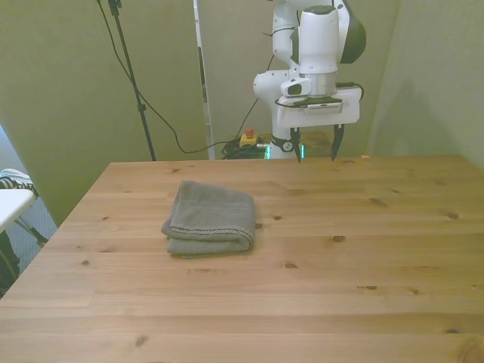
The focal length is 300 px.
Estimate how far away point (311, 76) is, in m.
0.659
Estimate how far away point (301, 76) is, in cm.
67.8
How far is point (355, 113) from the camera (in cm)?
71.0
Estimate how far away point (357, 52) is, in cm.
70.7
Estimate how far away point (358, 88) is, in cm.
69.9
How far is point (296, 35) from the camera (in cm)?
68.6
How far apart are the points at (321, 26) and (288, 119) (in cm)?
20.5
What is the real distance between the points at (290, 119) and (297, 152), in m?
0.091
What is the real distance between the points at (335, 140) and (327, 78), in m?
0.163
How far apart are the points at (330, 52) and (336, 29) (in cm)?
4.5
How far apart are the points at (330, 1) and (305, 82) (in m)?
0.274
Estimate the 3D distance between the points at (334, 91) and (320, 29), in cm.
13.6
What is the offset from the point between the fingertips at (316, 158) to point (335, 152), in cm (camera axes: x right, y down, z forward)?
4.3, -1.4, -2.1
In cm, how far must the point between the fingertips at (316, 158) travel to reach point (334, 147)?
5.4
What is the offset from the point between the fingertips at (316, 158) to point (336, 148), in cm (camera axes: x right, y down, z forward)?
4.5, -2.3, -2.6
